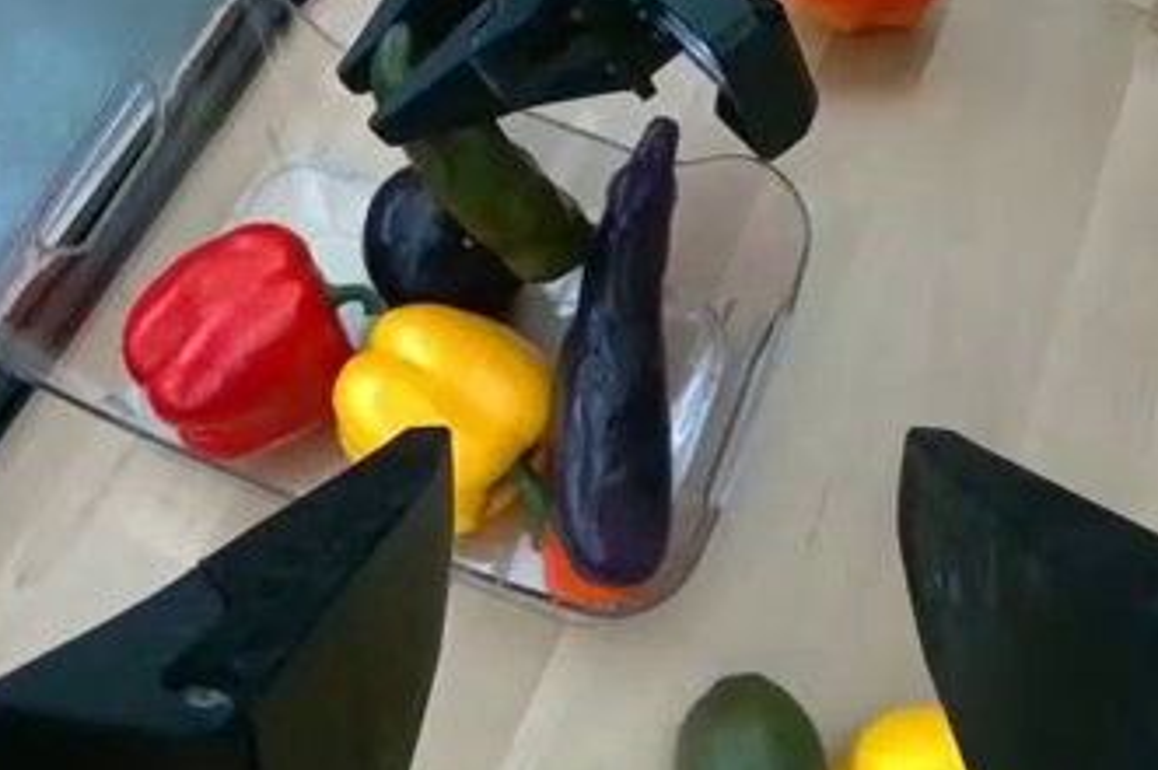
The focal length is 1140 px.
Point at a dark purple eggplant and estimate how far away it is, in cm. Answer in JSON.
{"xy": [613, 393], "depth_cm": 38.3}
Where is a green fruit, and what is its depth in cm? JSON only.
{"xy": [753, 757], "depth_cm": 37.3}
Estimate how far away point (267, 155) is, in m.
0.519
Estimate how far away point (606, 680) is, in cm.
42.6
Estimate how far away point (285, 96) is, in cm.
53.3
